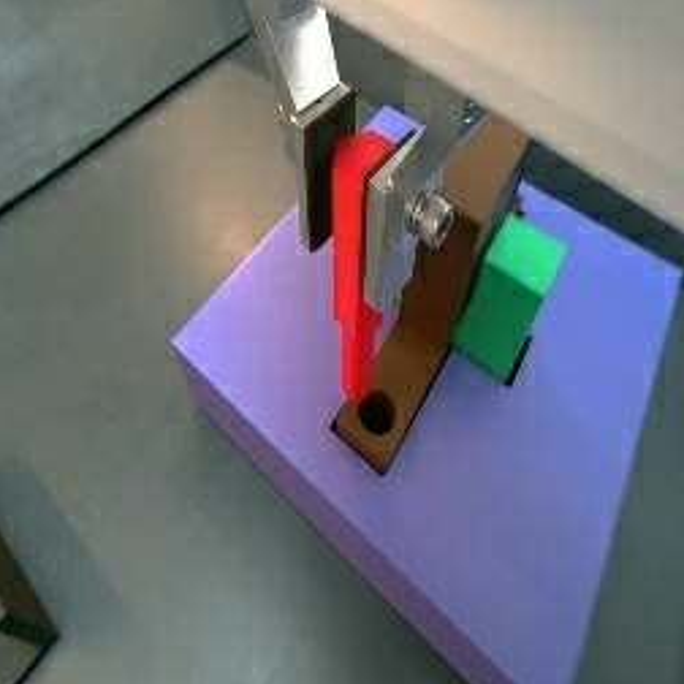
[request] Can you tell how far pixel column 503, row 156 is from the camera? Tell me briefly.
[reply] 19.5 cm, roughly.
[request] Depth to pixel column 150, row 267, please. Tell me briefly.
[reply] 33.8 cm, roughly.
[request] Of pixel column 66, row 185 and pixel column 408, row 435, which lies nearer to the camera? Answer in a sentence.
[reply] Pixel column 408, row 435 is closest.
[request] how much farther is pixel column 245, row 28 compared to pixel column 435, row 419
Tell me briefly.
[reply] Roughly 27.0 cm farther from the camera.
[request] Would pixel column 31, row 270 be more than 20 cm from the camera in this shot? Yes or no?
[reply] yes
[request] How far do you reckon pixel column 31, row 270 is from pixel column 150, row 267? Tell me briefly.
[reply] roughly 9.7 cm
